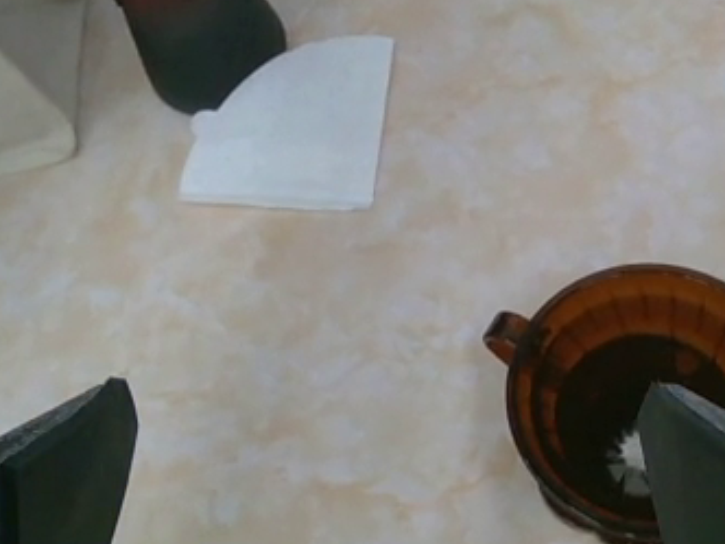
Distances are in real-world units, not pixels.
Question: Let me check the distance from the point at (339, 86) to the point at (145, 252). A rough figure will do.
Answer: 15 cm.

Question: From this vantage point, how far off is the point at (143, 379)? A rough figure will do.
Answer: 46 cm.

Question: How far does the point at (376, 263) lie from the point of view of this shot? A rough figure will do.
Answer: 46 cm.

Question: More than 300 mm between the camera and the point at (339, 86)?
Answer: Yes.

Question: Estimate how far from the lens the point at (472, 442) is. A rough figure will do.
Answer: 40 cm.

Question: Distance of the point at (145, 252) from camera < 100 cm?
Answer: Yes.

